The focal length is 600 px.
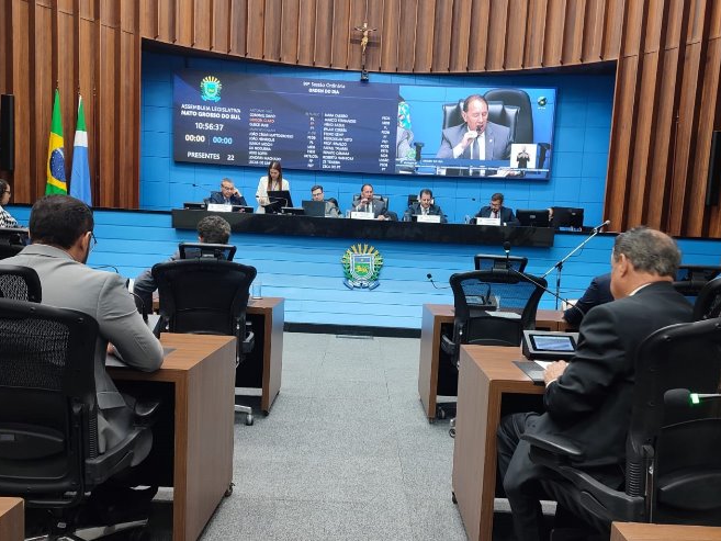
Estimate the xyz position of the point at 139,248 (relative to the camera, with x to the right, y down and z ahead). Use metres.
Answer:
(-2.06, -0.20, 5.57)

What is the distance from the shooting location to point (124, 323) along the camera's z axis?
5.28 ft

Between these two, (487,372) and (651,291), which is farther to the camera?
(487,372)

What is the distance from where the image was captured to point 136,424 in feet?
5.79

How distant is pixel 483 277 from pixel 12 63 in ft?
18.4

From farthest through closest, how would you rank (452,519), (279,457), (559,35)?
(559,35) → (279,457) → (452,519)

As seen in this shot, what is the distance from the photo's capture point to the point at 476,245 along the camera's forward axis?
5.58 metres

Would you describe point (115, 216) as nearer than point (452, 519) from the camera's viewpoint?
No

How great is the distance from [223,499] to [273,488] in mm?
222

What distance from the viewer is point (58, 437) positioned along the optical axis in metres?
1.52

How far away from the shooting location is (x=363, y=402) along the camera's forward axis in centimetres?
368

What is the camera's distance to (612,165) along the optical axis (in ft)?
22.9

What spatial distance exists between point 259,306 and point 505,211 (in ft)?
12.7

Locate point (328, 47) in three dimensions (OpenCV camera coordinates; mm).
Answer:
(-401, -2805, 7502)

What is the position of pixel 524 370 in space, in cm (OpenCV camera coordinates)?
(54, 33, 195)

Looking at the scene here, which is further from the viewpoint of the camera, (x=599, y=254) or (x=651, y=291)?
(x=599, y=254)

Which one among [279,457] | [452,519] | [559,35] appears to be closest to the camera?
[452,519]

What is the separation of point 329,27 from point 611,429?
7.01 metres

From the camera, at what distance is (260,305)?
351cm

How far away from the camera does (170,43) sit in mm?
7093

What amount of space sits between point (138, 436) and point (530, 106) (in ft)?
22.6

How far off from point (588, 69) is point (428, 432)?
5.85 metres

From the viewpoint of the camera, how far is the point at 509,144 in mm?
7581
